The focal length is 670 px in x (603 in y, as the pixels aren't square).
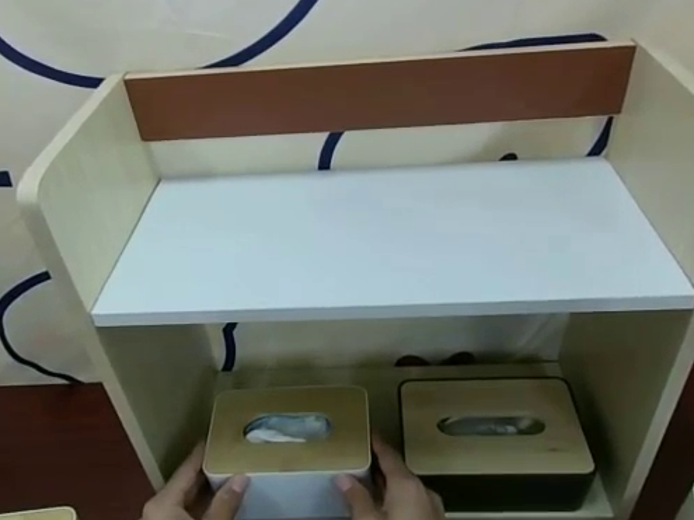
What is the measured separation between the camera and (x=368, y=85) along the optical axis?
0.516 m

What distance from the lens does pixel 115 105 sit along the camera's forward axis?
489 mm

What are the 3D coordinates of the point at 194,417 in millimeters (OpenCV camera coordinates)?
(-145, 167, 630)

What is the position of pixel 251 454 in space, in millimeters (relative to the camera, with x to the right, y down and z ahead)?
(-80, 180, 554)

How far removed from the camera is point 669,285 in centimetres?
51.6

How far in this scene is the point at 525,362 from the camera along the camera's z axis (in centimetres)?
74.0

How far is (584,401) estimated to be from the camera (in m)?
0.651

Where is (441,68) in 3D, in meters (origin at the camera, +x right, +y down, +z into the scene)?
(0.071, -0.161, 0.512)

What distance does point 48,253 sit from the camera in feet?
1.304

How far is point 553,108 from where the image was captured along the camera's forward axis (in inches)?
20.54

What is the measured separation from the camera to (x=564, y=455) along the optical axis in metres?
0.572

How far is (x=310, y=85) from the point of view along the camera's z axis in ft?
1.697
